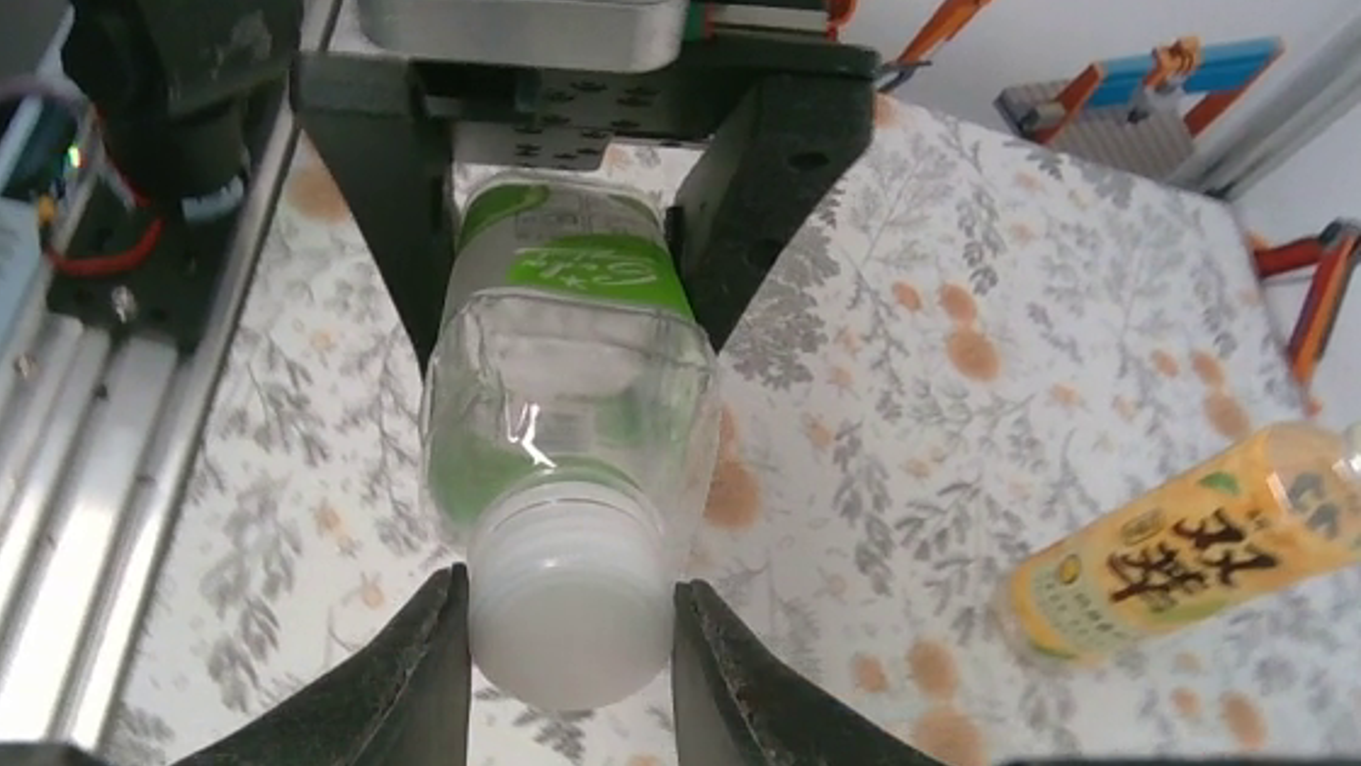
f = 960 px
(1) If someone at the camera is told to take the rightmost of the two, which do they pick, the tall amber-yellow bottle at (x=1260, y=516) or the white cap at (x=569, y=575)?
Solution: The tall amber-yellow bottle
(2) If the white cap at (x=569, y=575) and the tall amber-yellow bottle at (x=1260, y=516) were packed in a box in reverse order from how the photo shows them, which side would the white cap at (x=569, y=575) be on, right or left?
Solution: Right
